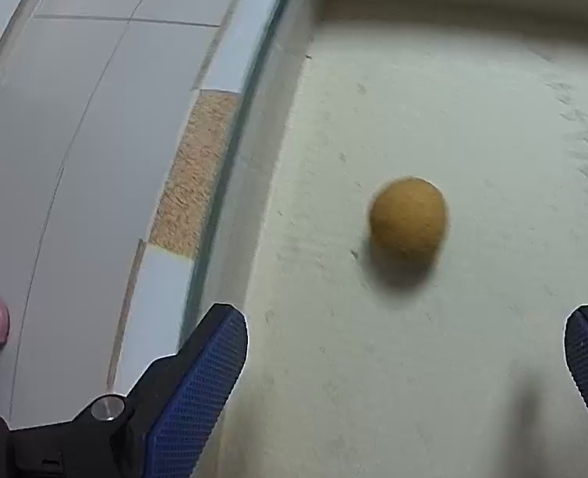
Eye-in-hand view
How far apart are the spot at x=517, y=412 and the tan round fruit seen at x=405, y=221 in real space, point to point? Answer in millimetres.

71 millimetres

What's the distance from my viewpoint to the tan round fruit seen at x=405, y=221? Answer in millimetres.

132 millimetres

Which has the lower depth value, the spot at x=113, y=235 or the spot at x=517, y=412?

the spot at x=517, y=412

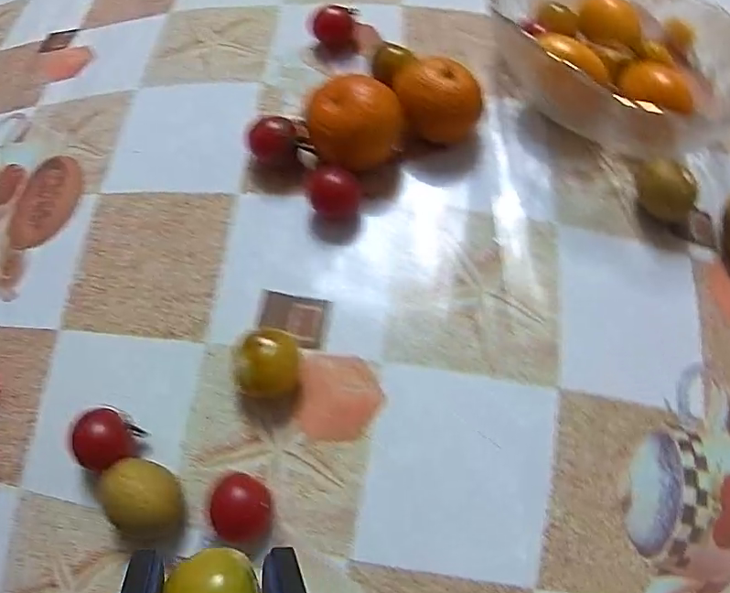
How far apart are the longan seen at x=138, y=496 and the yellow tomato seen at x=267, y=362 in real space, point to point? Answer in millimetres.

57 millimetres

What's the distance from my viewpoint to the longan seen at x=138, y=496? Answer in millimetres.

150 millimetres

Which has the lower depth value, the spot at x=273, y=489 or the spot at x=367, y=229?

the spot at x=273, y=489

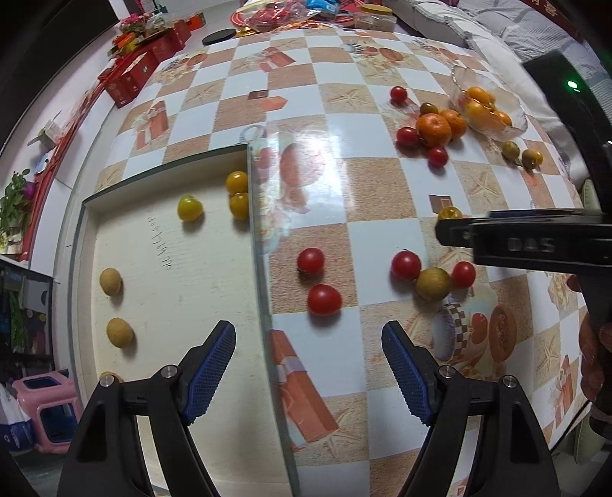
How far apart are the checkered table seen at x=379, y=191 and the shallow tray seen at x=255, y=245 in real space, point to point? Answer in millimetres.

113 millimetres

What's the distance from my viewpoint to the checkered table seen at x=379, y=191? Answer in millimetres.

191 millimetres

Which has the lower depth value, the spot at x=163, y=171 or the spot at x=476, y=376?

the spot at x=476, y=376

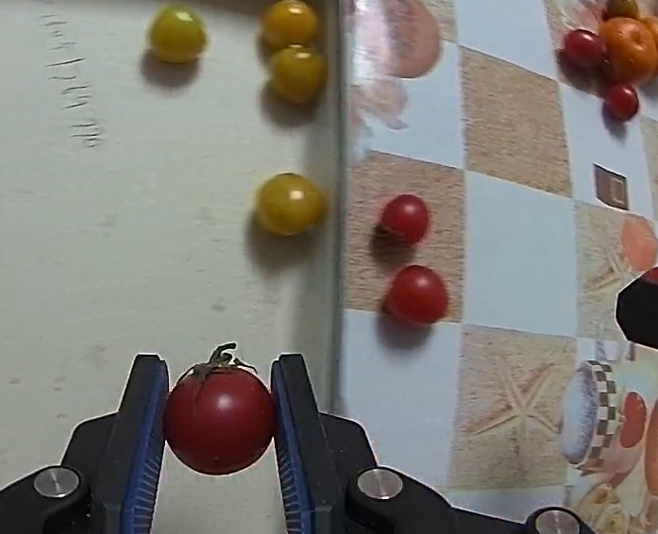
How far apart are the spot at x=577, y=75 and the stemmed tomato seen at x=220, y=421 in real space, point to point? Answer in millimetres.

272 millimetres

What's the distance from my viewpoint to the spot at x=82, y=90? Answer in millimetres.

193 millimetres

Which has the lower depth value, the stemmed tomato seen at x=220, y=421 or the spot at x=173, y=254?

the stemmed tomato seen at x=220, y=421

